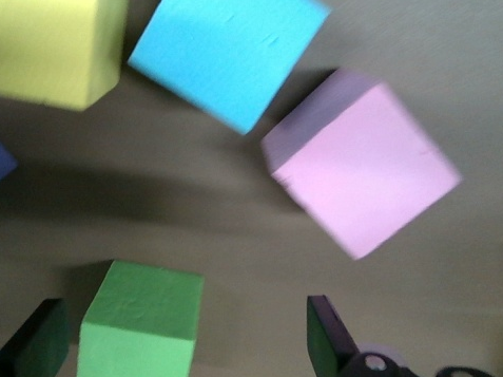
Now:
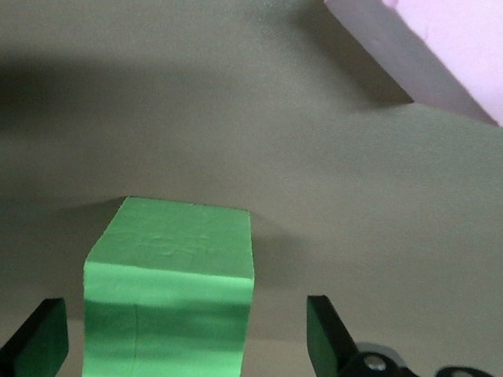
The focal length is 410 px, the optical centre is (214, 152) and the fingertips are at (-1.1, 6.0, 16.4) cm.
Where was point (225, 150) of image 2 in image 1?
[186, 232]
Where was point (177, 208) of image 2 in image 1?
[150, 273]
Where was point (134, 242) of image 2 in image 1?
[116, 305]
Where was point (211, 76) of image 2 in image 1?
[180, 182]
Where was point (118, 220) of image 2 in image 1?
[106, 283]
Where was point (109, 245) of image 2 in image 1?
[99, 308]
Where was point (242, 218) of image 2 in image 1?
[195, 283]
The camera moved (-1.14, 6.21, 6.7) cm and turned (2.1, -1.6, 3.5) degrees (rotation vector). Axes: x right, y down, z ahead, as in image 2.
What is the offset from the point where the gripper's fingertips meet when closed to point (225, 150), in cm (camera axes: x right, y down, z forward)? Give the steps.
Same point in image 1: (186, 232)
Lens distortion: small
Without the rotation = (186, 232) rotated by (-2.1, 1.6, -3.5) degrees = (203, 249)
Parallax in y = 249 − 150 = 99 px
Pixels from centre = 249 − 152 = 97 px
Depth = (focal length × move down − pixels from centre × move ahead) / parallax = (410 × 6.21 − 97 × 6.7) / 99 = (2546.1 − 649.9) / 99 = 1896.2 / 99 = 19.2 cm
Right of the camera = (x − centre x) × depth / focal length = (225 − 214) × 19.2 / 410 = 0.5 cm
Down from the camera = (y − centre y) × depth / focal length = (150 − 152) × 19.2 / 410 = -0.1 cm
From the fingertips = (right, down, depth) − fingertips = (0.5, -0.1, 19.2) − (-1.1, 6.0, 16.4) = (1.6, -6.1, 2.8) cm
Between the fingers? no
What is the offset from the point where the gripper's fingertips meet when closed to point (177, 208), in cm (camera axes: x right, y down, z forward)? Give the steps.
Same point in image 1: (150, 273)
Lens distortion: small
Without the rotation = (150, 273) rotated by (-2.1, 1.6, -3.5) degrees = (169, 292)
Parallax in y = 292 − 208 = 84 px
Pixels from centre = 292 − 152 = 140 px
Depth = (focal length × move down − pixels from centre × move ahead) / parallax = (410 × 6.21 − 140 × 6.7) / 84 = (2546.1 − 938) / 84 = 1608.1 / 84 = 19.1 cm
Right of the camera = (x − centre x) × depth / focal length = (177 − 214) × 19.1 / 410 = -1.7 cm
Down from the camera = (y − centre y) × depth / focal length = (208 − 152) × 19.1 / 410 = 2.6 cm
From the fingertips = (right, down, depth) − fingertips = (-1.7, 2.6, 19.1) − (-1.1, 6.0, 16.4) = (-0.6, -3.4, 2.7) cm
Between the fingers? no
